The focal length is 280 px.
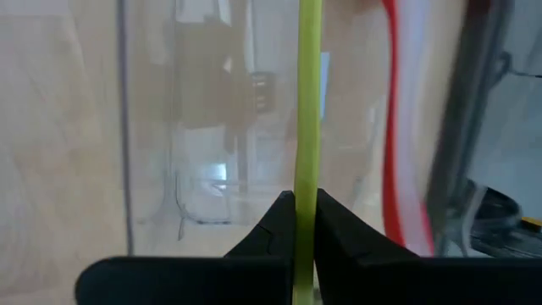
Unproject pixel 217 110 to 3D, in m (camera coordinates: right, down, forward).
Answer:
(-0.036, -0.029, 0.179)

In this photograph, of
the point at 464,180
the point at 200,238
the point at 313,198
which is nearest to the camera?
the point at 313,198

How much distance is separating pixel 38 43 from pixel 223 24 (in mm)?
98

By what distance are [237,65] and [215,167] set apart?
0.230 feet

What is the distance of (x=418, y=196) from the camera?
0.823 ft

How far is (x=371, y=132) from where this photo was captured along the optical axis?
8.54 inches

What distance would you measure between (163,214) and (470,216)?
0.853 ft

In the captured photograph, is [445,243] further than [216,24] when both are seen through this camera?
Yes

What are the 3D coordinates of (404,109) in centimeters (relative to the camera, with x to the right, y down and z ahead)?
(10.5, -3.6, 21.8)

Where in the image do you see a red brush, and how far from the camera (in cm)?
(395, 125), 22.1 cm

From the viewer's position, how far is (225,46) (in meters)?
0.168

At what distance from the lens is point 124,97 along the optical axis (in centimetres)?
16.2

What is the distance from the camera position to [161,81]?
0.541ft

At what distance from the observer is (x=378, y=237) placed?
66 mm

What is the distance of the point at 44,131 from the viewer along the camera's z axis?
156 millimetres

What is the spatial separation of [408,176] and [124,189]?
228 millimetres

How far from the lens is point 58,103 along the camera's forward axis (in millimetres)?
153

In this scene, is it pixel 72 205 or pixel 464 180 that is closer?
pixel 72 205
